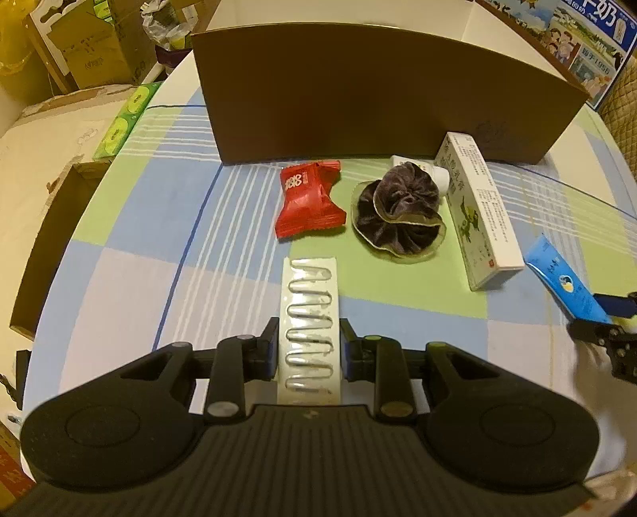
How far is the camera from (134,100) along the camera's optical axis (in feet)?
1.824

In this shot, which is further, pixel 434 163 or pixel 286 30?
pixel 434 163

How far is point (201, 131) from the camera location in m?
0.253

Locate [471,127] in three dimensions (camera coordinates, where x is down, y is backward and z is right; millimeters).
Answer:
(-107, -211, 137)

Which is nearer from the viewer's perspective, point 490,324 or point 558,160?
point 490,324

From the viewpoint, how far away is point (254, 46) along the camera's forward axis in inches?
5.52

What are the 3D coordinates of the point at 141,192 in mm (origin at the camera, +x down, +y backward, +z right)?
(-51, -220, -144)

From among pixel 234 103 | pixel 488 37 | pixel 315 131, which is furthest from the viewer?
pixel 488 37

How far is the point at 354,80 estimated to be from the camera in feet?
0.558

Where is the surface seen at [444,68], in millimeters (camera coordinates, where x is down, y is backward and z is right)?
(-126, -159, 91)

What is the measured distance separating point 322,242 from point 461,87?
15.7 centimetres

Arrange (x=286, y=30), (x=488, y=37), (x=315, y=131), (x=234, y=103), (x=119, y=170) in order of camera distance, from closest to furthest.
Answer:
(x=286, y=30)
(x=234, y=103)
(x=315, y=131)
(x=119, y=170)
(x=488, y=37)

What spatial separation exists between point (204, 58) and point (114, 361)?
0.202 metres

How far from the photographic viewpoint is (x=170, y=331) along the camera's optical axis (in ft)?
0.564

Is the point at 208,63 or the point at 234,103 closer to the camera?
the point at 208,63

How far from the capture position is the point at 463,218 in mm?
202

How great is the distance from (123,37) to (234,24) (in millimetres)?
764

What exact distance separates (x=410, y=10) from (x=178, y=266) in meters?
0.430

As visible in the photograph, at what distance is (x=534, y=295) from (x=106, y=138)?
0.757 m

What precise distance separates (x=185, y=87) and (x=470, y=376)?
37.0cm

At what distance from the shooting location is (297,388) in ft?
0.390

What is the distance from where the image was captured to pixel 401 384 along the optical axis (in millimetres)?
71

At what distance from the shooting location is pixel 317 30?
13.5 cm
